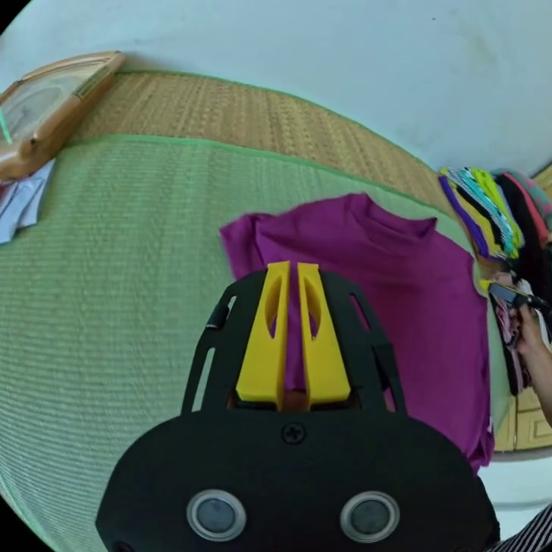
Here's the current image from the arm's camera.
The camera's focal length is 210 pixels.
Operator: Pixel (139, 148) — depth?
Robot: 24.0 centimeters
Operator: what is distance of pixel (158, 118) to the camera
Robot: 27.0 centimeters
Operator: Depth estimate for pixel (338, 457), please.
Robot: 4.1 centimeters
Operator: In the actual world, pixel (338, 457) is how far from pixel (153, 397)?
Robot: 18.7 centimeters
